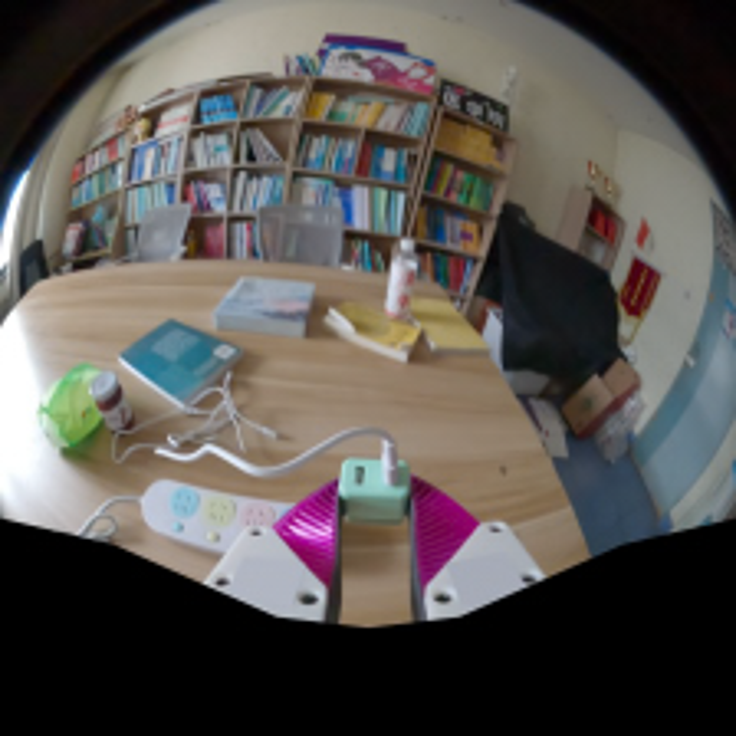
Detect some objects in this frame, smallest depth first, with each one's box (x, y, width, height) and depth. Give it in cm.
1. white power strip: [141, 480, 151, 75]; 24.1 cm
2. teal book: [118, 319, 125, 88]; 43.5 cm
3. yellow book: [325, 302, 96, 59]; 64.1 cm
4. clear plastic bottle: [384, 237, 33, 82]; 67.0 cm
5. yellow book: [411, 299, 79, 56]; 72.9 cm
6. gray chair: [256, 204, 86, 62]; 133.7 cm
7. gray chair: [125, 204, 66, 59]; 136.7 cm
8. wooden bookshelf: [407, 105, 109, 210]; 140.8 cm
9. cardboard box: [562, 375, 52, 62]; 150.6 cm
10. wooden bookshelf: [555, 187, 69, 86]; 177.4 cm

